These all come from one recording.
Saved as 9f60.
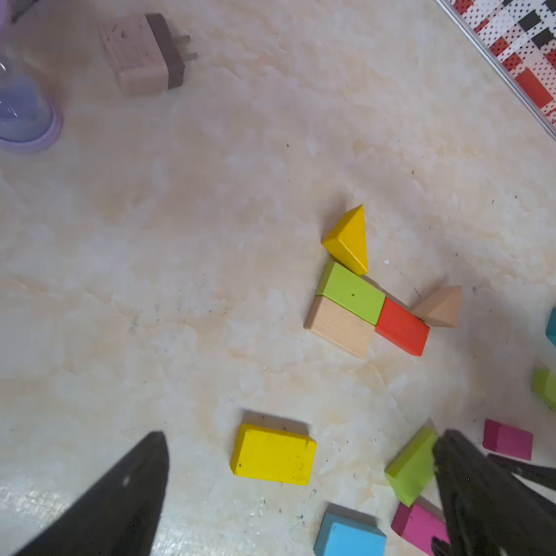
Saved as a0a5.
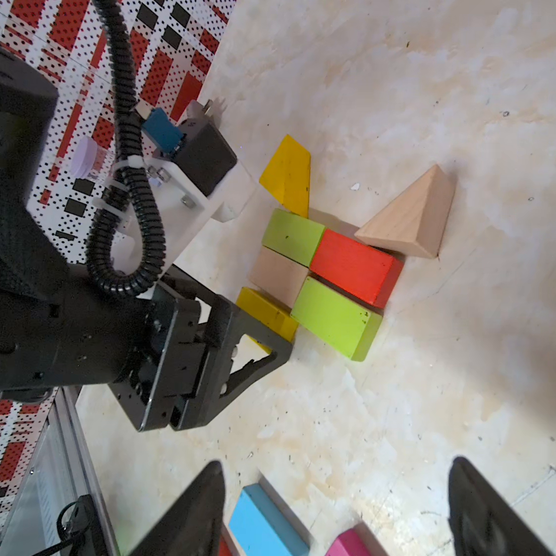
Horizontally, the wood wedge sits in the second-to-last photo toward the right.
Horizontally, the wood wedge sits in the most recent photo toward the right.
